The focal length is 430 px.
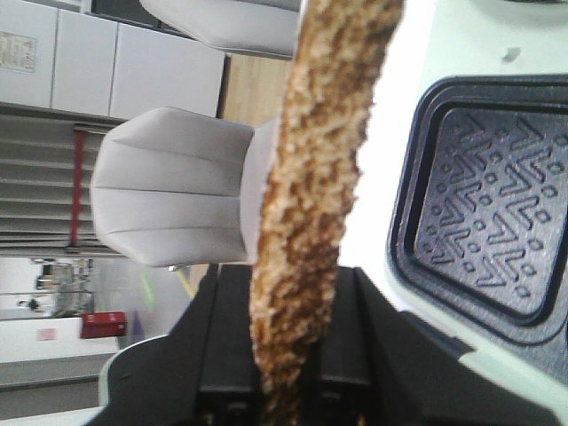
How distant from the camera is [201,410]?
74 mm

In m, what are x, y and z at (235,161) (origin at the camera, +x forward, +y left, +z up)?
(1.449, 0.164, 0.107)

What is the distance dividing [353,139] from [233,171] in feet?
4.591

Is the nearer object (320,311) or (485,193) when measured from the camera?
(320,311)

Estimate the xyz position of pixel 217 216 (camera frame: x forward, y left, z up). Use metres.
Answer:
(1.431, 0.220, -0.078)

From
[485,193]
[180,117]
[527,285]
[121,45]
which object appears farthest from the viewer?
[121,45]

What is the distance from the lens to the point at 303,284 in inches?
3.17

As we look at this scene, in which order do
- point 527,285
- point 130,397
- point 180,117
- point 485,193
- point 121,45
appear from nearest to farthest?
point 130,397 → point 527,285 → point 485,193 → point 180,117 → point 121,45

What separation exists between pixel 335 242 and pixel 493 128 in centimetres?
20.0

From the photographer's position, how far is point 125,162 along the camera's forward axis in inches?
53.18

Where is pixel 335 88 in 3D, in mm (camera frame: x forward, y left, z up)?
(72, -8, 17)

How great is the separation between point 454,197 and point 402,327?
0.198m

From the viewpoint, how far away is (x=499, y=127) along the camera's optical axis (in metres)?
0.240

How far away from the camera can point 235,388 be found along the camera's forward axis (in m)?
0.074

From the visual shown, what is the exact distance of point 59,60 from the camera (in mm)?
2541

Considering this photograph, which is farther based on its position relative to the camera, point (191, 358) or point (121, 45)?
point (121, 45)

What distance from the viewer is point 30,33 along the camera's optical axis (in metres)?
2.438

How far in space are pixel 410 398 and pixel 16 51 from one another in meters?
2.925

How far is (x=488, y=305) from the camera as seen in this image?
0.237m

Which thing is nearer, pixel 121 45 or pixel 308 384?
pixel 308 384

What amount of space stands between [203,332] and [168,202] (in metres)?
1.353

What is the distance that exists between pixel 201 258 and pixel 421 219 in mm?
1098

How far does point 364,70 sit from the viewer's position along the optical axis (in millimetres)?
72
